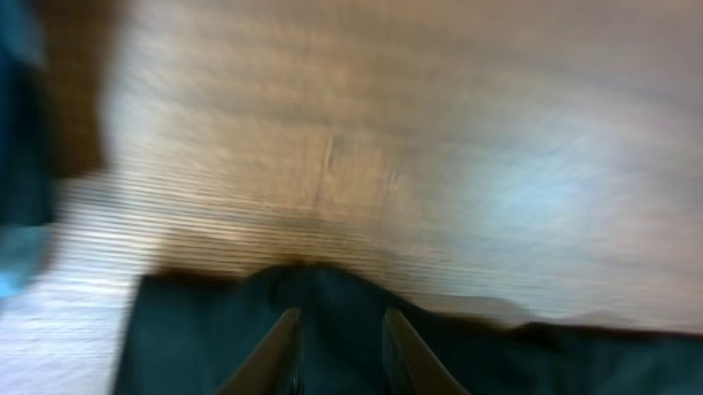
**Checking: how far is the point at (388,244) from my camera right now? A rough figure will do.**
Looks like 8 inches.

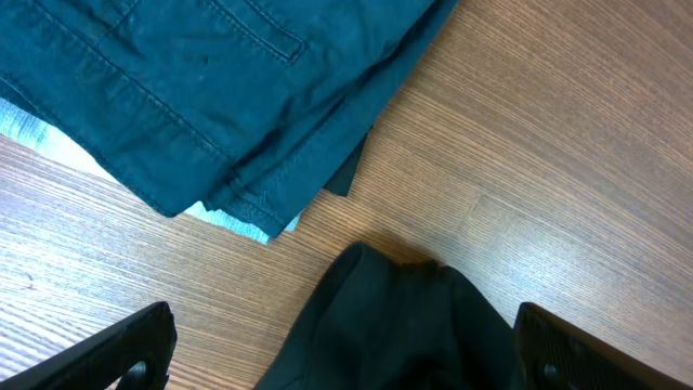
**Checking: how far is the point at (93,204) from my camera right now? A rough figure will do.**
Looks like 9 inches.

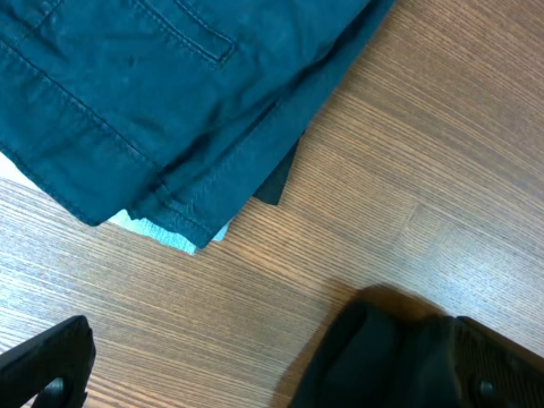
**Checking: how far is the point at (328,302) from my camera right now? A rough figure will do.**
Looks like 11 inches.

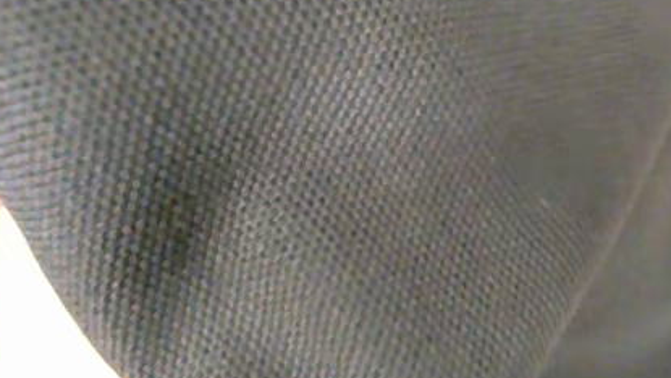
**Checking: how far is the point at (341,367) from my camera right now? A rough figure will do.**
Looks like 3 inches.

